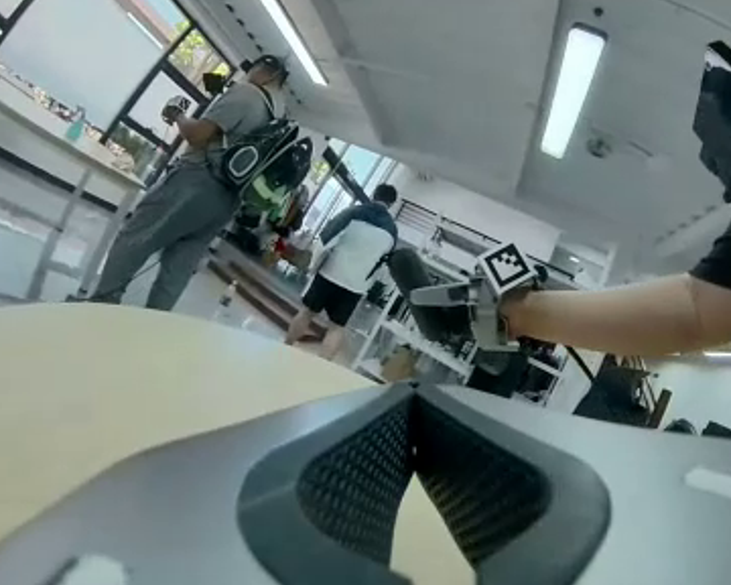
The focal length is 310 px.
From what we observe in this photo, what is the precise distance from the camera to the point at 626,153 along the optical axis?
1793mm

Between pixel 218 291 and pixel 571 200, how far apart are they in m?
4.115

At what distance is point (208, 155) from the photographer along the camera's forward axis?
129.6cm

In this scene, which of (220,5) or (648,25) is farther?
(220,5)

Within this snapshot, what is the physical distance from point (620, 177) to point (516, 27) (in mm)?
1731

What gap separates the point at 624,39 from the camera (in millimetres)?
992

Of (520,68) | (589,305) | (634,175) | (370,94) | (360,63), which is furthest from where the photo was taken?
(370,94)

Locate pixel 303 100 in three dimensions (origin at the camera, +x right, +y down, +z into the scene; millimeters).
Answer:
(-1077, -3004, 4281)

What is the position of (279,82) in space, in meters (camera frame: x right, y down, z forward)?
(-0.495, -1.087, 1.378)

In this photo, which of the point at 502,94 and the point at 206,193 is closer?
the point at 206,193

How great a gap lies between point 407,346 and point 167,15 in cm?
481.9

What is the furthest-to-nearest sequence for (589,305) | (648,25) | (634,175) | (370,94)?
(370,94) > (634,175) > (648,25) > (589,305)

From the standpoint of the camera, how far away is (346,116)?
4.164 m

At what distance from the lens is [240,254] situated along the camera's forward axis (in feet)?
14.986

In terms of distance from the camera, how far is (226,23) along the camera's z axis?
2.883 m

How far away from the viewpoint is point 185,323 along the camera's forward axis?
1.697 ft

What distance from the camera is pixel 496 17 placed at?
1.378m

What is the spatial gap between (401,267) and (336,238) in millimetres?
1833

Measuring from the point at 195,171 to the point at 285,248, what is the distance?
4313 mm

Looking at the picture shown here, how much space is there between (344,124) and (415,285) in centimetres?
451.3

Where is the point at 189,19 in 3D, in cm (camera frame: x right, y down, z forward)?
(-240.4, -328.9, 273.3)

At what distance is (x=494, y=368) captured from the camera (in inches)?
87.08

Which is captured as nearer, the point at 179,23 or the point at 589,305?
the point at 589,305
